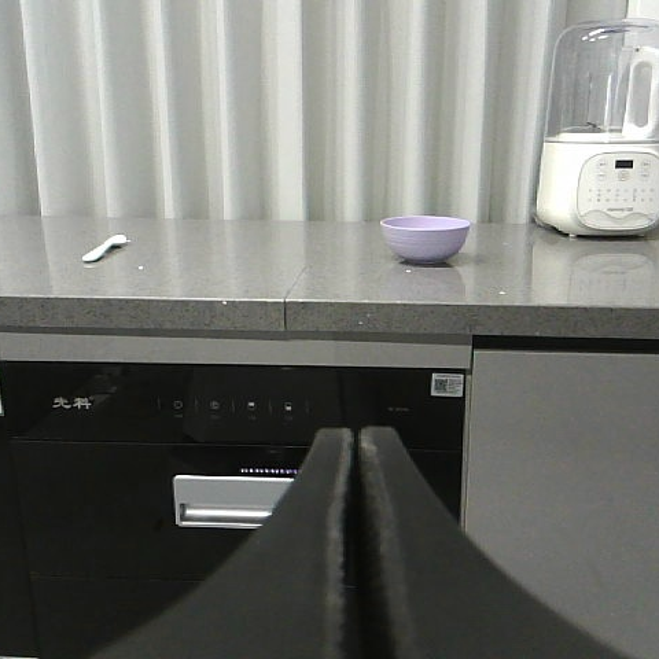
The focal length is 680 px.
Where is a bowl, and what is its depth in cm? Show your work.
Location: (420, 239)
Opposite edges: (385, 239), (464, 239)
Span in the image = 464 - 385 = 79 px
Physical span ≈ 11.6 cm
Distance = focal length × physical span / span in the image = 680 × 11.6 / 79 = 99.8 cm
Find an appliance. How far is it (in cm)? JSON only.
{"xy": [603, 151], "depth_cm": 116.3}
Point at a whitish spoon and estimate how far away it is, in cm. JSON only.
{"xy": [118, 239], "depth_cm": 113.8}
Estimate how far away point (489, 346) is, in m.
0.832
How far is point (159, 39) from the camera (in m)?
1.355
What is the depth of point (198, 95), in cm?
142.2
